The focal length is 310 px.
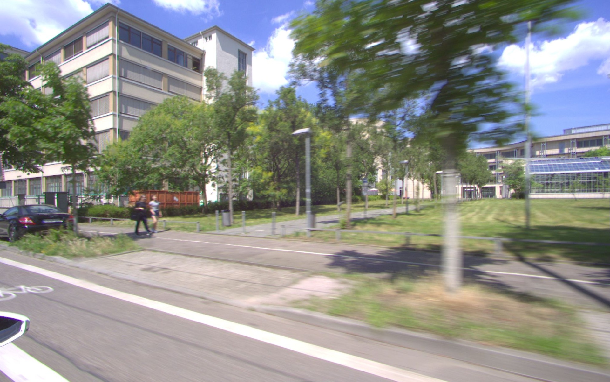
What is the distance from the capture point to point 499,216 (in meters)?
18.5

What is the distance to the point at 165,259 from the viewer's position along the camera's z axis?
8080 millimetres

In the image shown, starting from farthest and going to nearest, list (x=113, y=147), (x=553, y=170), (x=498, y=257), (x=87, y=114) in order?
(x=553, y=170) > (x=113, y=147) > (x=87, y=114) > (x=498, y=257)

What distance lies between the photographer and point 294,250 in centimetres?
871

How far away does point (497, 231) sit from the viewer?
442 inches

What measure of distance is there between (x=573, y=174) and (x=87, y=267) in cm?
5940

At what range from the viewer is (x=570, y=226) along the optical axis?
12798 mm

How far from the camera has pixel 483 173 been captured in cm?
5109

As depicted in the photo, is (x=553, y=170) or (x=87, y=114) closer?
(x=87, y=114)

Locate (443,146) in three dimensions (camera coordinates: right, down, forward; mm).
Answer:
(1947, -685, 4401)

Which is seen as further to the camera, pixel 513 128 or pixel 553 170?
pixel 553 170

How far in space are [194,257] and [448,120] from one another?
6.85 metres

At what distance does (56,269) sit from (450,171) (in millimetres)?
8453

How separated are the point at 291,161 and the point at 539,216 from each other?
645 inches

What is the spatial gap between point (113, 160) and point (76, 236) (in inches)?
445

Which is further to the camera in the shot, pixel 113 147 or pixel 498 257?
pixel 113 147

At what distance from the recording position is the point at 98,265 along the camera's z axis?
24.7 feet

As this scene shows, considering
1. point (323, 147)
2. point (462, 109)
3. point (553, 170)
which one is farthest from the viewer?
point (553, 170)

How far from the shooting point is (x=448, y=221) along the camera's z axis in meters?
4.10

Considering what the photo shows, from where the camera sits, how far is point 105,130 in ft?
113

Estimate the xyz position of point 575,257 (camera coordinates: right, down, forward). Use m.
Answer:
(5.98, 1.28, 6.91)

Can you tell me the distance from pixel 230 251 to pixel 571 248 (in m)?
8.70

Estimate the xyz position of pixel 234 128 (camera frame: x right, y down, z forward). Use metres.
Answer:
(-3.90, -3.60, 17.17)
